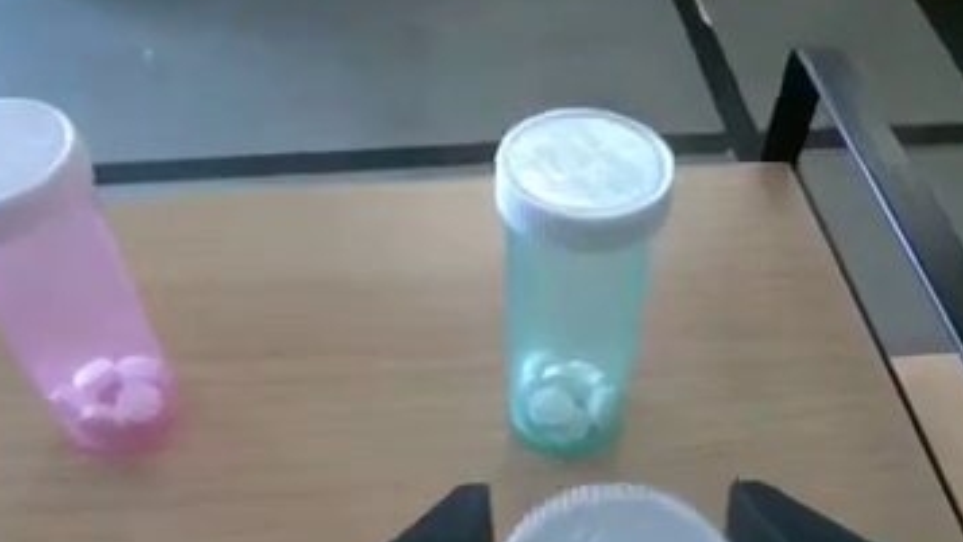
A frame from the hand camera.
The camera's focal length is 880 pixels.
**Question:** the white cap seen at (581, 163) broader than 0.05 meters
True or false?
**Answer:** False.

**Question:** what depth is the white cap seen at (581, 163) at
Roughly is fine. Answer in a sentence.
**Answer:** The camera sees the white cap seen at (581, 163) at a depth of 0.13 meters.

